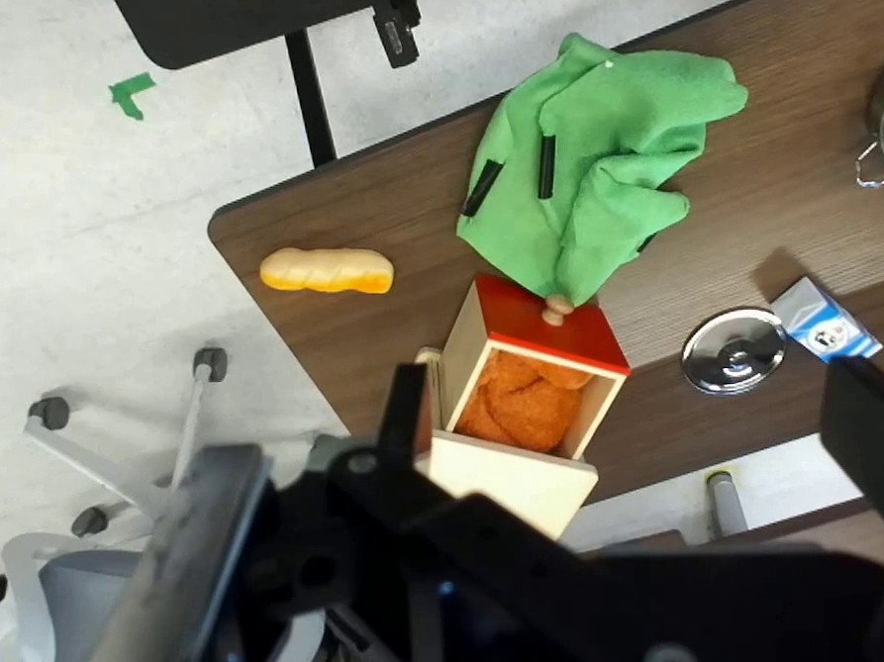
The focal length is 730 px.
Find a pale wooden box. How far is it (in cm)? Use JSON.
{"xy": [523, 485], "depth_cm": 59.4}
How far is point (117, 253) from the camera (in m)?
1.363
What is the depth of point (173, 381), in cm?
155.6
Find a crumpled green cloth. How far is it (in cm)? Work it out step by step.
Position in the image: (611, 124)
Edge pixels: (492, 265), (692, 54)
Size in pixels = sqrt((692 - 492)^2 + (265 - 54)^2) = 291 px
True size: about 21.4 cm
Distance = focal length * true size / size in pixels = 730 * 21.4 / 291 = 53.7 cm
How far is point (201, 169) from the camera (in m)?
1.277
